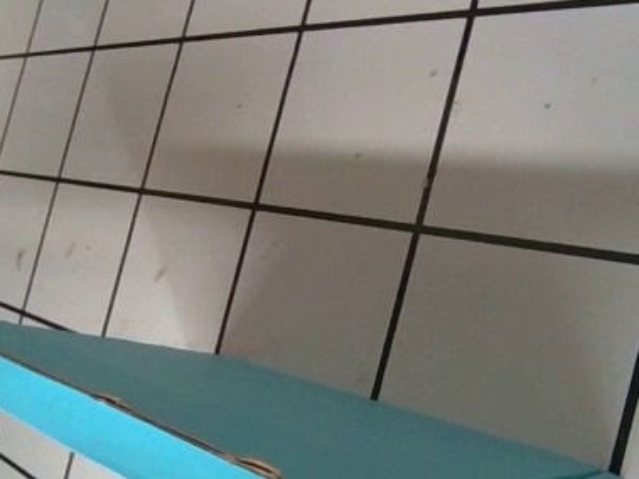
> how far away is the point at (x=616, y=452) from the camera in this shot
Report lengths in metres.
About 0.230 metres.
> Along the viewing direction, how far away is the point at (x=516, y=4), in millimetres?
About 298 millimetres.
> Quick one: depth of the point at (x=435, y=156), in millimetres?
About 302 millimetres.
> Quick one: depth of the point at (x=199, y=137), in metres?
About 0.400 metres.
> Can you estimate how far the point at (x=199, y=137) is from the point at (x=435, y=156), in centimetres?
About 15.9 centimetres.
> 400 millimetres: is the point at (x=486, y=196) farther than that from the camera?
No.
